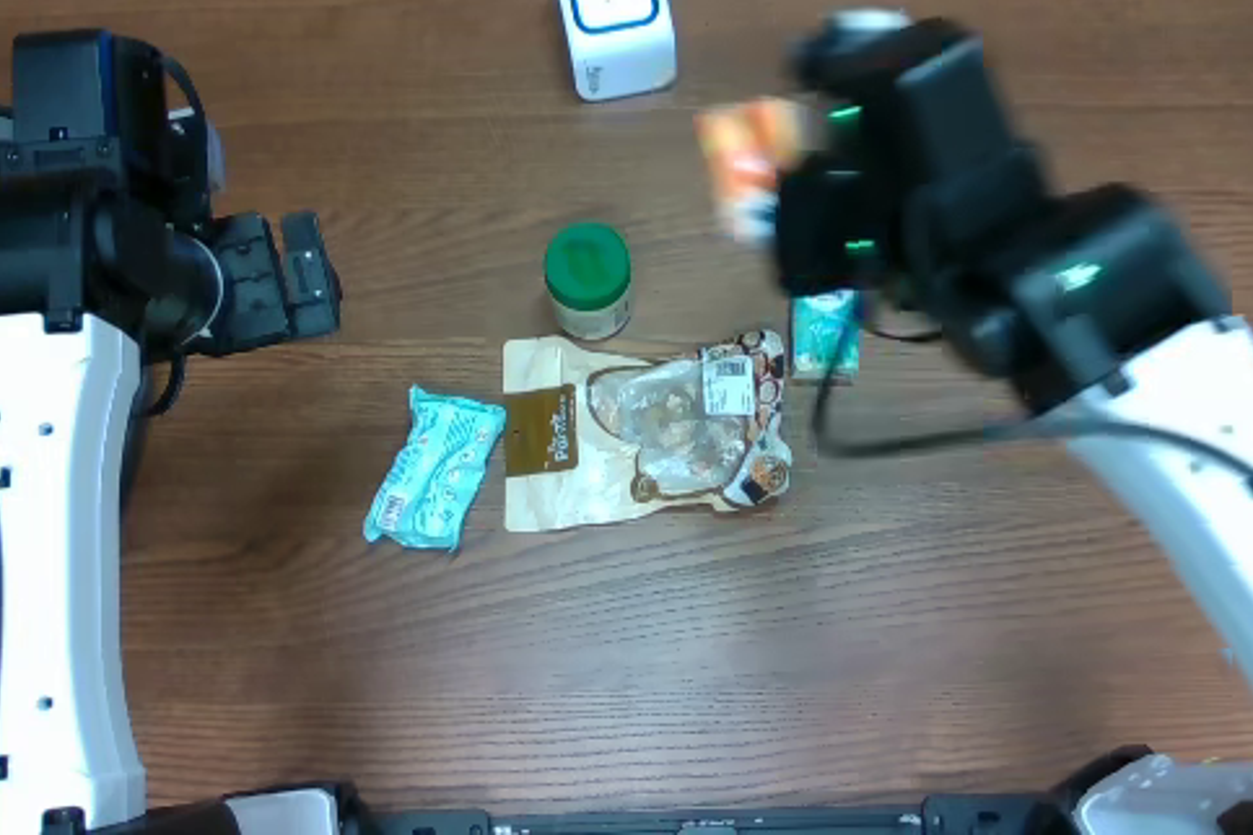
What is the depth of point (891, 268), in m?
0.53
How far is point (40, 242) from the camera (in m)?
0.42
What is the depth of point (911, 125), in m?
0.47
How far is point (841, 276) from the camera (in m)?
0.60
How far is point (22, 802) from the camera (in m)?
0.38
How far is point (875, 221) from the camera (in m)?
0.55
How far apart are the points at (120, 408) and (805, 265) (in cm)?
32.1
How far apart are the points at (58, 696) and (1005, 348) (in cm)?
34.8
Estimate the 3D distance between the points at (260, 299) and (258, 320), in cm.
1.1
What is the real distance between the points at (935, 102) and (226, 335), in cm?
37.0
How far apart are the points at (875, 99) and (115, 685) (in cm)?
36.2
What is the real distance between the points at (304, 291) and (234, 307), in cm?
3.8
